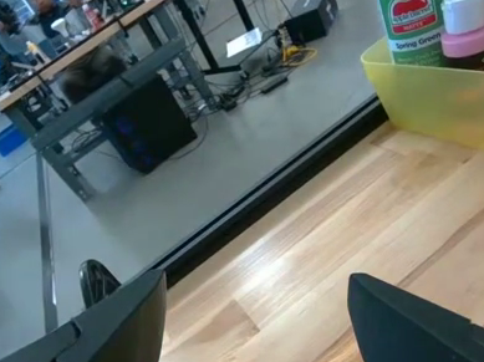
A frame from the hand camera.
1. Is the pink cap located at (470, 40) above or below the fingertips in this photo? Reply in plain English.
In the photo, the pink cap located at (470, 40) is above the fingertips.
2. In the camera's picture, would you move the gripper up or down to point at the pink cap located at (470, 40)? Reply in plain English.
In the picture, up.
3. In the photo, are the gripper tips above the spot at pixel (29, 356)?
Yes.
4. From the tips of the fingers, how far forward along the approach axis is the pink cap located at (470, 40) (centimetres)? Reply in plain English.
Around 18.2 centimeters to go.
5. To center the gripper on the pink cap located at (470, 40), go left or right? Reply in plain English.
Looks like right.
